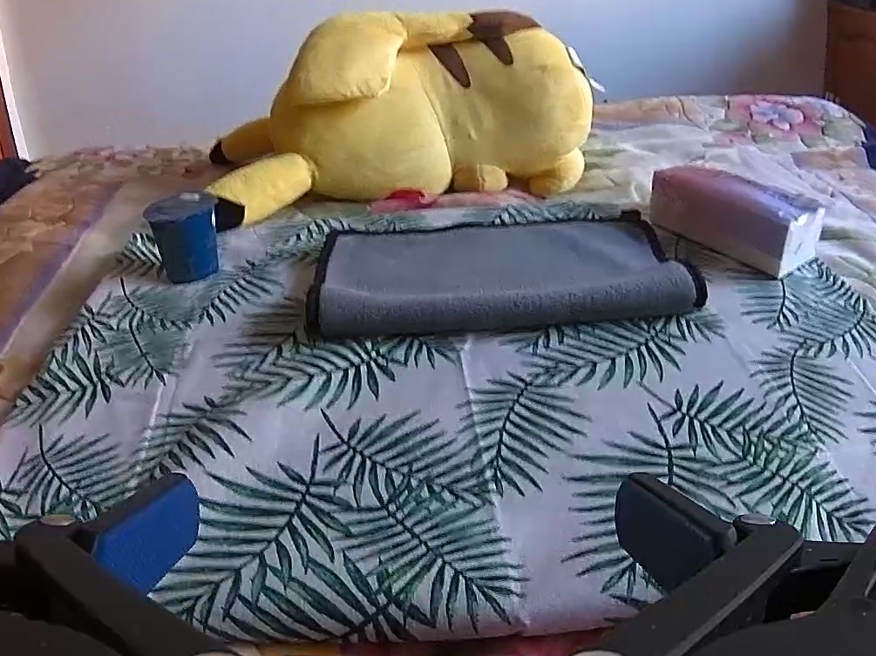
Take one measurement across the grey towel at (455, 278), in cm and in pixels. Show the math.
Actual size: about 27.9 cm
Edges: (311, 288), (684, 263)
Size in pixels = sqrt((684 - 311)^2 + (288 - 263)^2) = 374 px
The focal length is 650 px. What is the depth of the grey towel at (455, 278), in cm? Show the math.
Distance from the camera = focal length * actual size / size in pixels = 650 * 27.9 / 374 = 48.5 cm
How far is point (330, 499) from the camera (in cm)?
32.3
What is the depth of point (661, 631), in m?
0.066
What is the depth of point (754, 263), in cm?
51.2
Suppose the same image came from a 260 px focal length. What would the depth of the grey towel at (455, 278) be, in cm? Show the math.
Distance from the camera = focal length * actual size / size in pixels = 260 * 27.9 / 374 = 19.4 cm
